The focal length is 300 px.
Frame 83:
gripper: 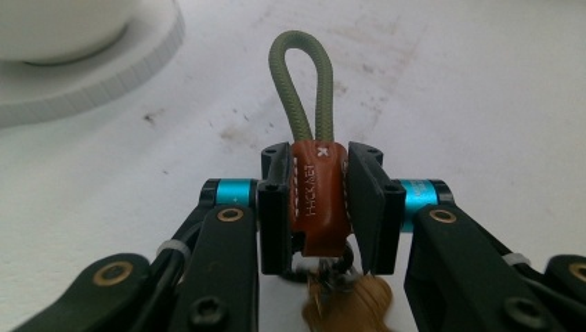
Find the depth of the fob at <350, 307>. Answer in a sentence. From the lens, the fob at <350, 307> is about 98 mm away.
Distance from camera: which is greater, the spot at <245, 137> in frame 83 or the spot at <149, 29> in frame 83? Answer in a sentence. Comparing the spot at <149, 29> in frame 83 and the spot at <245, 137> in frame 83, the more distant object is the spot at <149, 29> in frame 83.
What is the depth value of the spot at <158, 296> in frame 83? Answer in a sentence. The photo places the spot at <158, 296> in frame 83 at a depth of 58 mm.
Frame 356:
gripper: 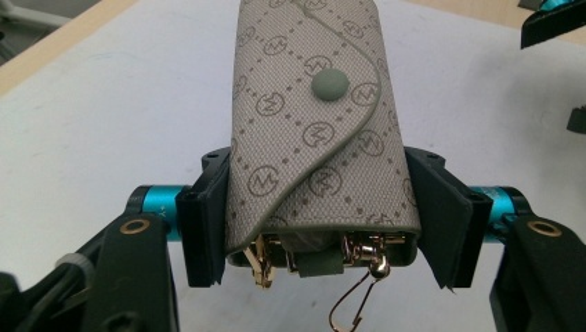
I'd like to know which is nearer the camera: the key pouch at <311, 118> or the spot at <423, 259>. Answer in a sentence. Of the key pouch at <311, 118> and the spot at <423, 259>, the shallower in depth is the key pouch at <311, 118>.
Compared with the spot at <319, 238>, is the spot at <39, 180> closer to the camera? Nope
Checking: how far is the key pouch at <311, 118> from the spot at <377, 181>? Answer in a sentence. distance from the key pouch at <311, 118> to the spot at <377, 181> is roughly 27 mm
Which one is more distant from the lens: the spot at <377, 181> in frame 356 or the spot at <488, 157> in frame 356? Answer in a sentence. Comparing the spot at <377, 181> in frame 356 with the spot at <488, 157> in frame 356, the object at greater depth is the spot at <488, 157> in frame 356.
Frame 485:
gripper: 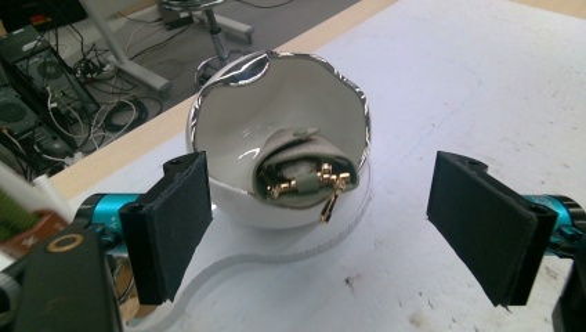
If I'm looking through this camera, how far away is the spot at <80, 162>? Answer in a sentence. From the viewpoint of this photo, the spot at <80, 162> is 357 mm away.
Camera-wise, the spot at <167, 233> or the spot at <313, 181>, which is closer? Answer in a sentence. Between the spot at <167, 233> and the spot at <313, 181>, the one closer to the camera is the spot at <167, 233>.
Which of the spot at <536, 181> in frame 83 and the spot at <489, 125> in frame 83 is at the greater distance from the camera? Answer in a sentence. Given the spot at <536, 181> in frame 83 and the spot at <489, 125> in frame 83, the farther one from the lens is the spot at <489, 125> in frame 83.
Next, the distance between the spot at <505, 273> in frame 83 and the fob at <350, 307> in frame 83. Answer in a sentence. The distance from the spot at <505, 273> in frame 83 to the fob at <350, 307> in frame 83 is 55 mm.
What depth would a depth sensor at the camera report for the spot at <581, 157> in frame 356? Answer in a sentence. From where the picture was taken, the spot at <581, 157> in frame 356 is about 217 mm away.
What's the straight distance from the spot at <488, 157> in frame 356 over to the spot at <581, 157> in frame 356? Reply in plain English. Straight-line distance, the spot at <488, 157> in frame 356 to the spot at <581, 157> in frame 356: 67 mm.
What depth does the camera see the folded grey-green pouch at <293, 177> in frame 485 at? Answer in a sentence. The camera sees the folded grey-green pouch at <293, 177> in frame 485 at a depth of 169 mm.
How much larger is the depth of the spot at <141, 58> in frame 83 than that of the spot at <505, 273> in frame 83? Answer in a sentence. The offset in depth of the spot at <141, 58> in frame 83 relative to the spot at <505, 273> in frame 83 is 134 mm.
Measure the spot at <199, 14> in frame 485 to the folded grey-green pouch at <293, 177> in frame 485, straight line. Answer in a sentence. Going straight from the spot at <199, 14> in frame 485 to the folded grey-green pouch at <293, 177> in frame 485 covers 2039 mm.
